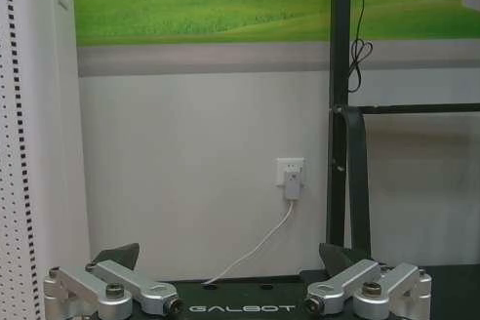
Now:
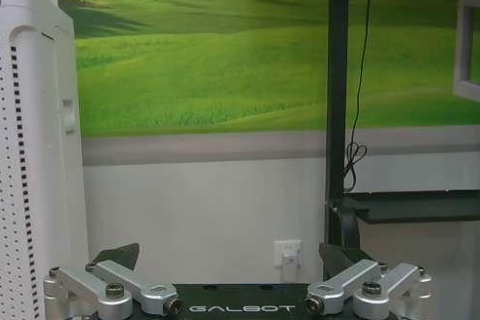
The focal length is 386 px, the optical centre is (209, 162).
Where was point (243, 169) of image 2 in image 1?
[244, 81]
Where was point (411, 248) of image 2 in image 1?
[417, 169]
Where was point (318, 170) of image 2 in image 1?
[321, 84]
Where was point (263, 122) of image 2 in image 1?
[265, 32]
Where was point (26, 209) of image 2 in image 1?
[13, 53]
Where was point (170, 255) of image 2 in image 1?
[168, 172]
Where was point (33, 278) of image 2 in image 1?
[20, 131]
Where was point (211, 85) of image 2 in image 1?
out of view
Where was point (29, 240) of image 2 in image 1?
[16, 88]
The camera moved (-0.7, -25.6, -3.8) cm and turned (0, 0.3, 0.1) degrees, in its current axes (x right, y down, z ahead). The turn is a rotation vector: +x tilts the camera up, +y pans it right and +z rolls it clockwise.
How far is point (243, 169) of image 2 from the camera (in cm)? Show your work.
Match in image 1: (244, 81)
Lens distortion: small
Corrected for the turn = (244, 81) rotated by (0, -0.3, -0.1) degrees = (242, 81)
Disparity in y = 81 - 169 = -88 px
Pixels from centre = 81 - 162 = -81 px
Depth = (focal length * move down - pixels from centre * move ahead) / disparity = (386 * (-25.6) - (-81) * (-3.8)) / (-88) = (-9881.6 - 307.8) / (-88) = -10189.4 / (-88) = 115.8 cm
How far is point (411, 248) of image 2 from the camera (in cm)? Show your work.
Match in image 1: (417, 169)
Lens distortion: small
Corrected for the turn = (417, 169) rotated by (0, -0.3, -0.1) degrees = (414, 169)
Disparity in y = 169 - 248 = -79 px
Pixels from centre = 169 - 162 = 7 px
Depth = (focal length * move down - pixels from centre * move ahead) / disparity = (386 * (-25.6) - 7 * (-3.8)) / (-79) = (-9881.6 - (-26.6)) / (-79) = -9855 / (-79) = 124.7 cm
